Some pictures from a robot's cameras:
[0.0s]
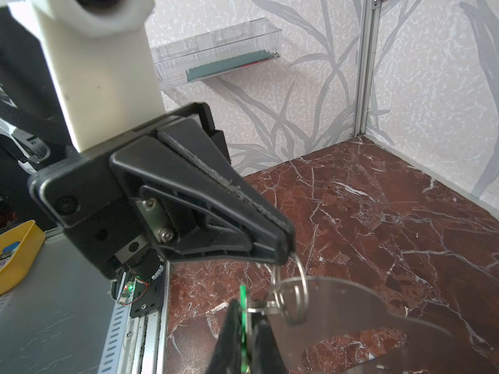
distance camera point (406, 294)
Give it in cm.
37.7
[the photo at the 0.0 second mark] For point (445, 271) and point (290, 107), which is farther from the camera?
point (290, 107)
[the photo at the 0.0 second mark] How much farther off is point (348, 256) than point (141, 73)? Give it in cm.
34.3
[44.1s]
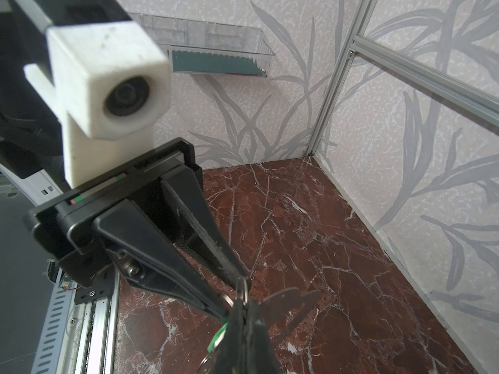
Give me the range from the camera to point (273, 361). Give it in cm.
6.1
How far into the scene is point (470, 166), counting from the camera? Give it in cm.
46.3
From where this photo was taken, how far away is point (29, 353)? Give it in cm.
37.2
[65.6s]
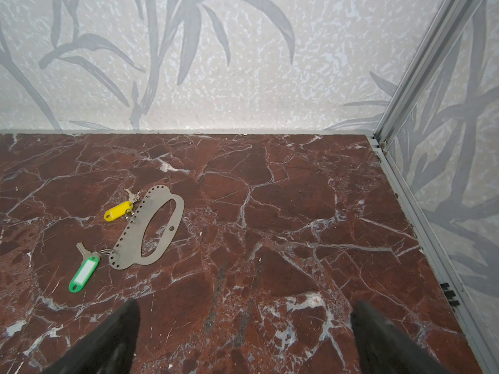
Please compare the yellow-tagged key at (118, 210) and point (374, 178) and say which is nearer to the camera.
yellow-tagged key at (118, 210)
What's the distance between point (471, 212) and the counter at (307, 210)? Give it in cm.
24.2
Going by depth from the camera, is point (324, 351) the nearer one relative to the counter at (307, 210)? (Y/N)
Y
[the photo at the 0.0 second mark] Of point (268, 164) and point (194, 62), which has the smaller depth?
point (194, 62)
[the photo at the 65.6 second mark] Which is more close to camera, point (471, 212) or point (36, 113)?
point (471, 212)
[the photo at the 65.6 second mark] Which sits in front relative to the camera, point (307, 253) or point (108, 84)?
point (307, 253)
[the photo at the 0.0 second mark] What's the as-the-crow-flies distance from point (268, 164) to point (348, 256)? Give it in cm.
45.4
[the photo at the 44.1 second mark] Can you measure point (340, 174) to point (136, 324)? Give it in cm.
76.4
